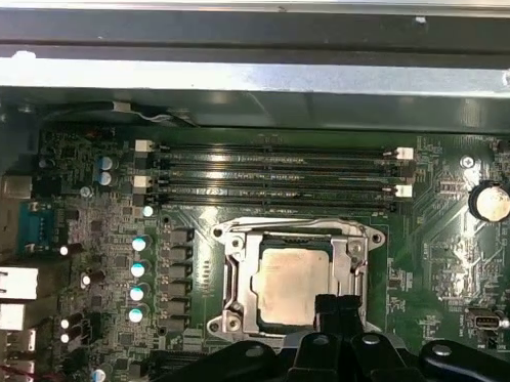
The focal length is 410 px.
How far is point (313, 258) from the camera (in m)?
0.231
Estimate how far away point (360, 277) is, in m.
0.233
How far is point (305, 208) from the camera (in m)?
0.239
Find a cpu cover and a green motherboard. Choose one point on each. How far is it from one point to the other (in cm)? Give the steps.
Cpu cover: at (294, 235), depth ≈ 23.4 cm
Green motherboard: at (436, 246), depth ≈ 23.8 cm
Gap in the image plane ≈ 8.4 cm
Depth gap = 23.8 - 23.4 = 0.4 cm
Distance = sqrt(gap in the image plane^2 + depth gap^2) = sqrt(8.4^2 + 0.4^2) = 8.4 cm
